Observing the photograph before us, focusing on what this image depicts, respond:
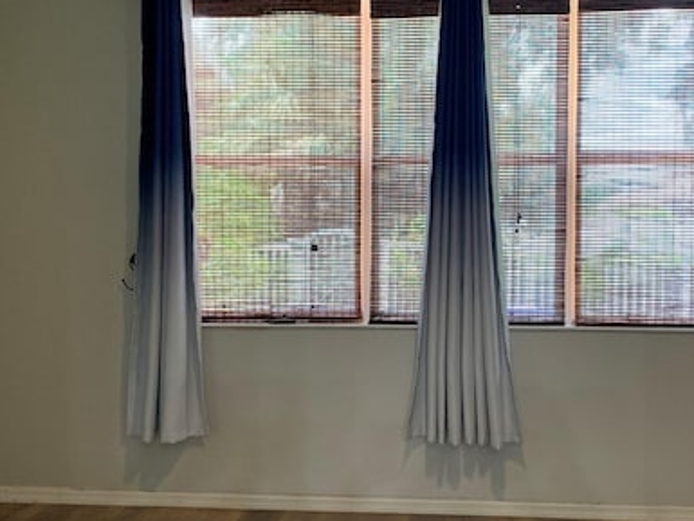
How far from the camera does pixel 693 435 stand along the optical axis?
316 cm

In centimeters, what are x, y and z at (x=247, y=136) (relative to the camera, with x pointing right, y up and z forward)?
(-45, 58, 341)

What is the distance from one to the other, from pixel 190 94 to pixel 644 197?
2094 mm

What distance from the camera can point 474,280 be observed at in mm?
3125

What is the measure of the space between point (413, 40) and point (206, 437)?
207 cm

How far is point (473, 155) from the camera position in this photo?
122 inches

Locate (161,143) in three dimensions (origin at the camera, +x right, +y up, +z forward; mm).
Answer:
(-820, 522, 3300)

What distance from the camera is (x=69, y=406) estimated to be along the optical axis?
358 cm

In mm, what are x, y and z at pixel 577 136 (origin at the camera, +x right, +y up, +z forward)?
(1032, 556, 3181)

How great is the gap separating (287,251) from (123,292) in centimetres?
81

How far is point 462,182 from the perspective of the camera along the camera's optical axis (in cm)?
311

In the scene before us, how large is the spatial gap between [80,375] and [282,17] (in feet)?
6.36

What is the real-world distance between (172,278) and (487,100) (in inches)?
62.9

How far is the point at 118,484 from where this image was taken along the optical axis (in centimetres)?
355

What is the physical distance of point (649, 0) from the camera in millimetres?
3118

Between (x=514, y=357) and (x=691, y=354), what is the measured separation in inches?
30.8

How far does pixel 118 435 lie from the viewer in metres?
3.55

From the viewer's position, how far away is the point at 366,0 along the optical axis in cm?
331
